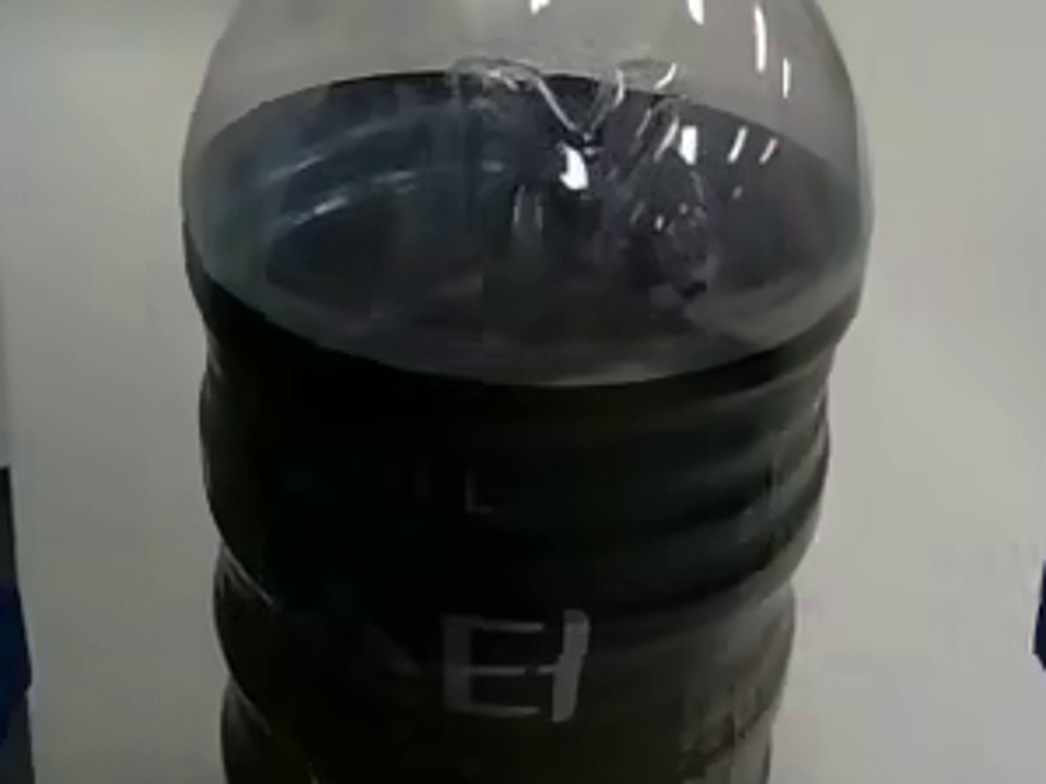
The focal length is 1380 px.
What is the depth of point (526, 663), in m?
0.13
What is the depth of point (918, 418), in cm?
31.7
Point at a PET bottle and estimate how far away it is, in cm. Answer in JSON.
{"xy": [529, 418], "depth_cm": 11.4}
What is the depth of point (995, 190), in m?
0.43
